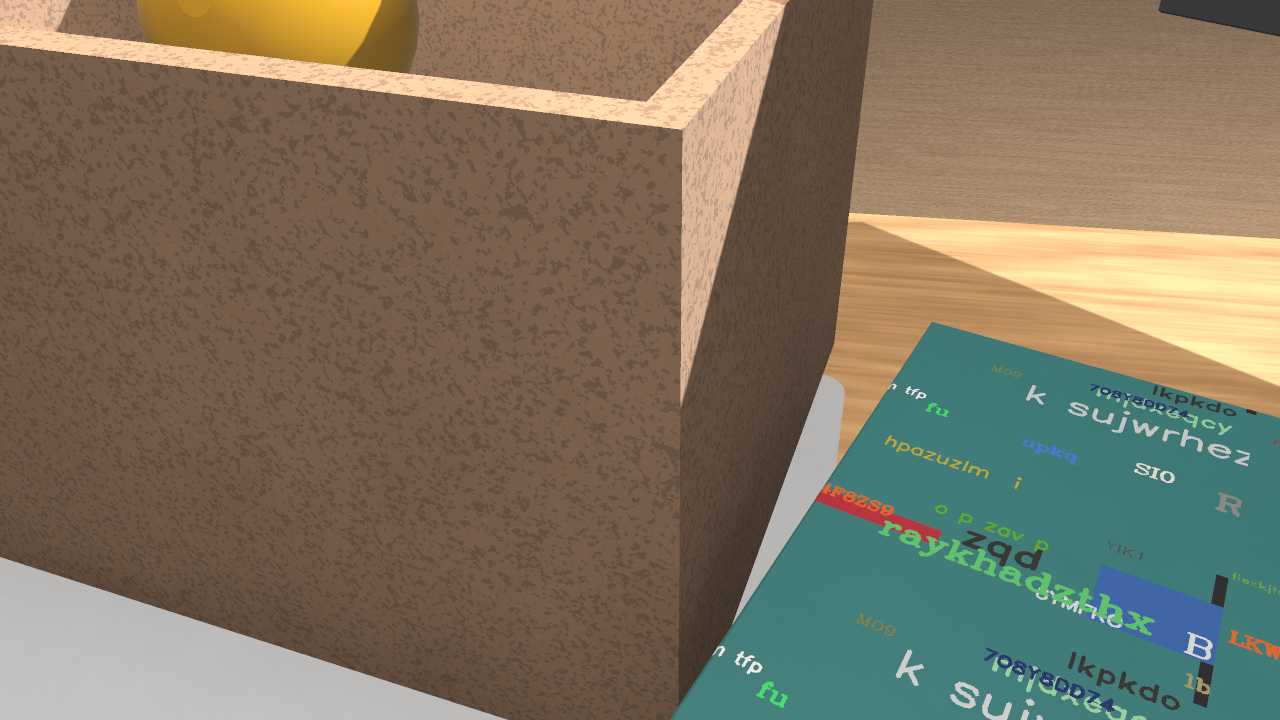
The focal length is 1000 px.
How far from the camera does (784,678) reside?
0.21 m

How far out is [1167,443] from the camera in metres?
0.27

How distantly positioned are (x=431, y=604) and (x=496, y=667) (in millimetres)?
24

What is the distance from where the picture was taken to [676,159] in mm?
155

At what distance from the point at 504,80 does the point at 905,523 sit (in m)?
0.23

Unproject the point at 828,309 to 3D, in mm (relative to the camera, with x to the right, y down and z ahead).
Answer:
(68, -18, 364)

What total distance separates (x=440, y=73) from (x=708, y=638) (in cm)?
24.2

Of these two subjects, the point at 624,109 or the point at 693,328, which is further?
the point at 693,328

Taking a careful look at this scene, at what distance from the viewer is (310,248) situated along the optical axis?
193mm

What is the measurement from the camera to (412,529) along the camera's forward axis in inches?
9.14

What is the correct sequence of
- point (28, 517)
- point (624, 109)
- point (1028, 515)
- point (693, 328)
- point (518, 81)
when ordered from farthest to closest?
point (518, 81) → point (28, 517) → point (1028, 515) → point (693, 328) → point (624, 109)

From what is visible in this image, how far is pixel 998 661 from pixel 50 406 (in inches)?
9.32

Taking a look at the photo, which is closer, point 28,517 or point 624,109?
point 624,109

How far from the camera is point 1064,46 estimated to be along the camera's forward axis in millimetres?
2694

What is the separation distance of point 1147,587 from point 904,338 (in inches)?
7.36

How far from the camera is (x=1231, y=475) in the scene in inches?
10.17

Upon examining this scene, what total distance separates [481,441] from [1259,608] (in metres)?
0.17

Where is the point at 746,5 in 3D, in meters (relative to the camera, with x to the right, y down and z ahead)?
(0.022, -0.072, 0.203)

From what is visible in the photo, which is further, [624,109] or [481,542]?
[481,542]

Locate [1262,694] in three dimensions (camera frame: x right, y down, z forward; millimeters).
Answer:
(127, 68, 205)

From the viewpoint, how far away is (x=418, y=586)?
9.61 inches

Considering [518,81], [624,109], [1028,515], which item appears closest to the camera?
[624,109]

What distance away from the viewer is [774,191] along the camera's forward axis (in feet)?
0.75
